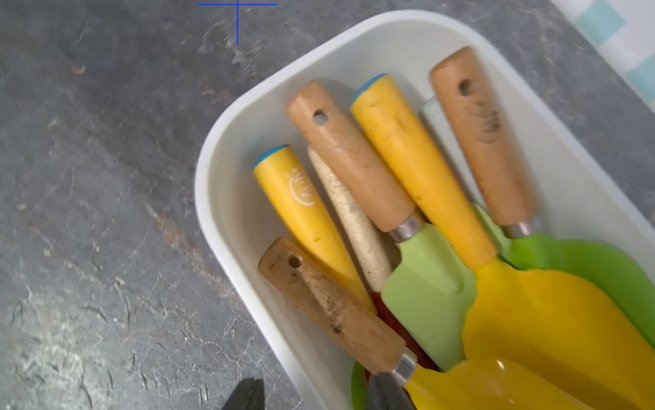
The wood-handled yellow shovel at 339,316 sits 5.7 inches from the camera.
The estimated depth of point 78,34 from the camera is 9.0 inches.
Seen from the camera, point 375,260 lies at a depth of 6.7 inches.
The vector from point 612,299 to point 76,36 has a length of 14.2 inches.
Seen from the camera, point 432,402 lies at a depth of 5.4 inches.
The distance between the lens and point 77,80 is 8.6 inches.
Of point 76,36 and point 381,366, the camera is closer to point 381,366.
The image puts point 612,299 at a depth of 5.8 inches.
